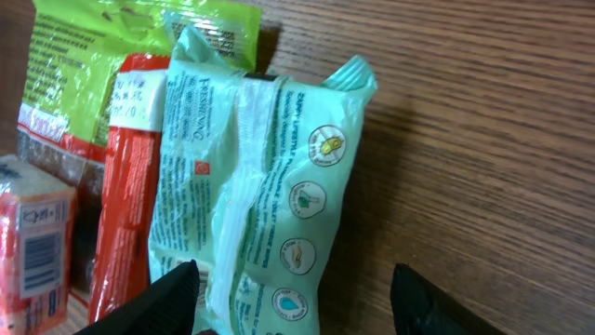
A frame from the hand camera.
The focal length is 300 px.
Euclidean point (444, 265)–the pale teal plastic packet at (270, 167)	3 in
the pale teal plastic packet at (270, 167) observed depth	4 in
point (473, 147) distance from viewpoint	4 in
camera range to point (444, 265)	4 in
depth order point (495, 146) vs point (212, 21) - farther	point (212, 21)
